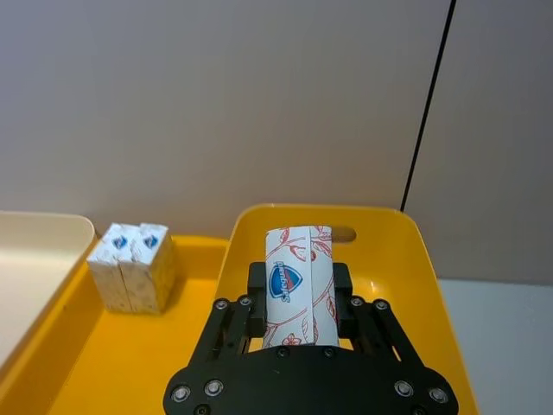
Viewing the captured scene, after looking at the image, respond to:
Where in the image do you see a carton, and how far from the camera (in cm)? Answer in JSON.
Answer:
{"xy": [298, 293], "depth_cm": 15.0}

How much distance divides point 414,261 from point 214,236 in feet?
0.827

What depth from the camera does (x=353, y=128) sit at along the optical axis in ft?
1.117

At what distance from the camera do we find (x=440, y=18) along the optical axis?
0.272 metres

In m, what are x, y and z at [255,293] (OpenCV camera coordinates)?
(-0.010, 0.039, 0.154)

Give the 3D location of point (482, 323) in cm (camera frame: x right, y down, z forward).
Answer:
(24.8, 14.1, 40.8)

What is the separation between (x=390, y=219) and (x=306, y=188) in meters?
0.106

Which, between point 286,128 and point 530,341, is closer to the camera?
point 286,128

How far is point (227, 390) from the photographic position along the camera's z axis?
110 mm

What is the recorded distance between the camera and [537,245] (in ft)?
1.340

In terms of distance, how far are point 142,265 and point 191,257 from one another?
0.083 m

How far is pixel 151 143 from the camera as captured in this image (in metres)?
0.376

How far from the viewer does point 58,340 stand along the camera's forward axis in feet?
1.154

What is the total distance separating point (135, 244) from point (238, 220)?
118 mm

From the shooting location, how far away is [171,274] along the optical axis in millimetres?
437

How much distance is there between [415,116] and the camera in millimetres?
326

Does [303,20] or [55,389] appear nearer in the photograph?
[303,20]

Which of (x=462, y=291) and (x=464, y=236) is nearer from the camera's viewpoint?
(x=464, y=236)
